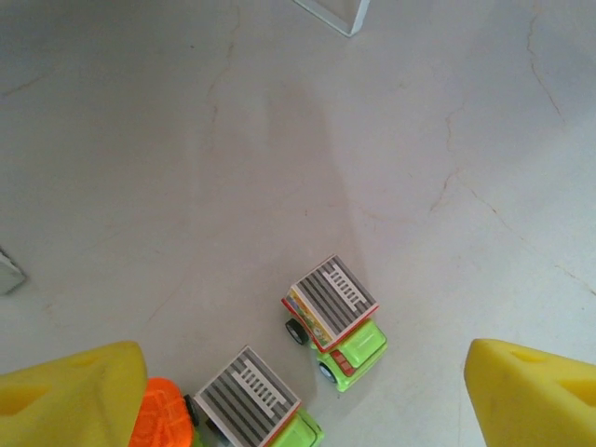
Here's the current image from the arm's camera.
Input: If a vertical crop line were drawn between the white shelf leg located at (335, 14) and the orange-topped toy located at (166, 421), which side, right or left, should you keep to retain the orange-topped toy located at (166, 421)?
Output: Left.
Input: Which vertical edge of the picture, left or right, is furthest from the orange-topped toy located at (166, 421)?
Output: Right.
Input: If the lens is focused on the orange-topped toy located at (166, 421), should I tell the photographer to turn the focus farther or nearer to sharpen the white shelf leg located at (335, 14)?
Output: Farther.
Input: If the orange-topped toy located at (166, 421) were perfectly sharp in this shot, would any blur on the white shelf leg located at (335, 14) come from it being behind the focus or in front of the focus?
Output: Behind the focus.
